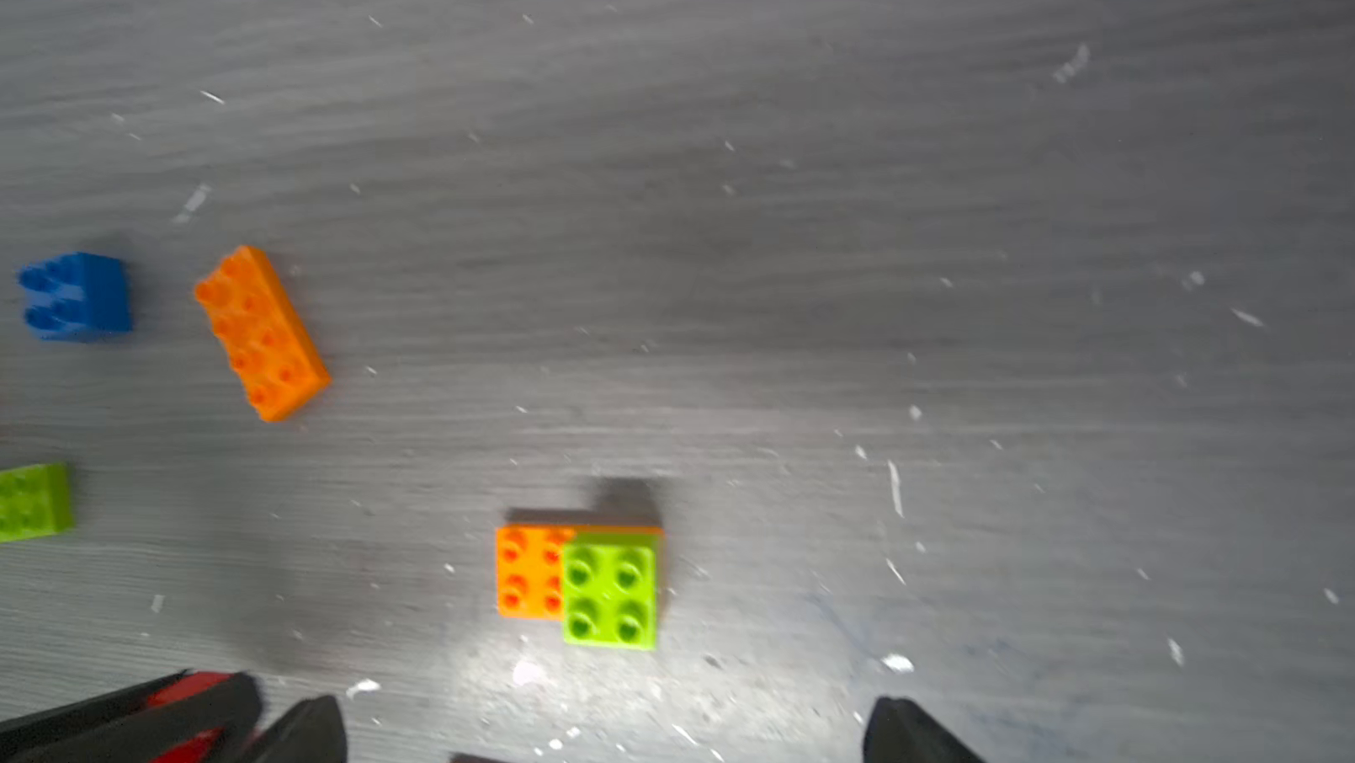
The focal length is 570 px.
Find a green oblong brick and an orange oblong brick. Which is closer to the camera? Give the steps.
Green oblong brick: at (10, 503), depth ≈ 27.4 cm
Orange oblong brick: at (263, 333), depth ≈ 23.3 cm
Comparison: 23.3 < 27.4
Closer: orange oblong brick
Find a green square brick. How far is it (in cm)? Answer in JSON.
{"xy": [612, 589], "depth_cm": 18.6}
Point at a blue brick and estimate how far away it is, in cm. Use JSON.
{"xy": [75, 296], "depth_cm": 24.5}
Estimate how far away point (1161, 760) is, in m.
0.177
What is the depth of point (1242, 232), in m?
0.166
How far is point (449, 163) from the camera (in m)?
0.226
